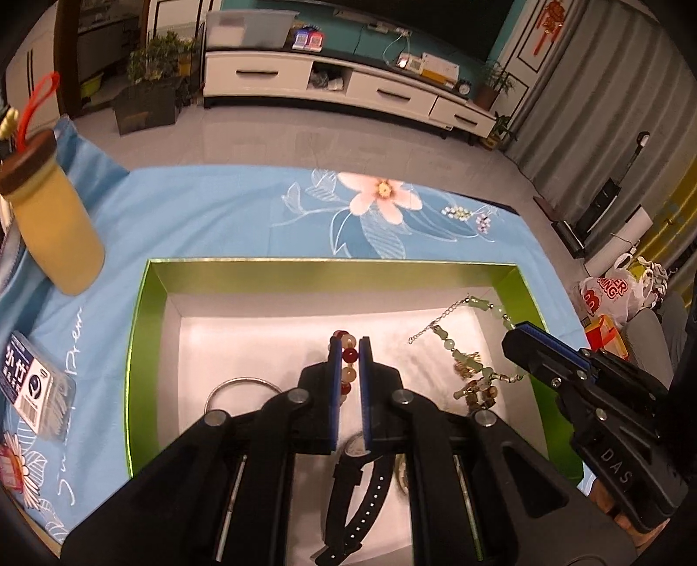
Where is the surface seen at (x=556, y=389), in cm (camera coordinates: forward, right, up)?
(9.2, 10.1, -5.5)

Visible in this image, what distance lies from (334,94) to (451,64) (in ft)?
3.261

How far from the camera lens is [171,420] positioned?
4.77 inches

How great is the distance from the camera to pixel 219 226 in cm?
22.9

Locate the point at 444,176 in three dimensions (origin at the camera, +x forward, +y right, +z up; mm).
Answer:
(1386, 548, 566)

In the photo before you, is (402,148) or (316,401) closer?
(316,401)

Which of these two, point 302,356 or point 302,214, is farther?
point 302,214

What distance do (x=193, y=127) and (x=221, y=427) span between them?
59.54 inches

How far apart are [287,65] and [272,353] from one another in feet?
5.055

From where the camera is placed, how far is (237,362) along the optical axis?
169 millimetres

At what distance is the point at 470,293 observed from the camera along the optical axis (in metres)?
0.228

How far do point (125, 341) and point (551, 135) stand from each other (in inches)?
108.04

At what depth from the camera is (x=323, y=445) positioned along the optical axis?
6.6 cm

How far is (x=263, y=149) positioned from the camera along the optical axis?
107.7 cm

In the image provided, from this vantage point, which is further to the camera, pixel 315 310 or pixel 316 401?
pixel 315 310

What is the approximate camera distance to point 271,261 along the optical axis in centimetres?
13.9

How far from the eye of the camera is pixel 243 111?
125.6cm
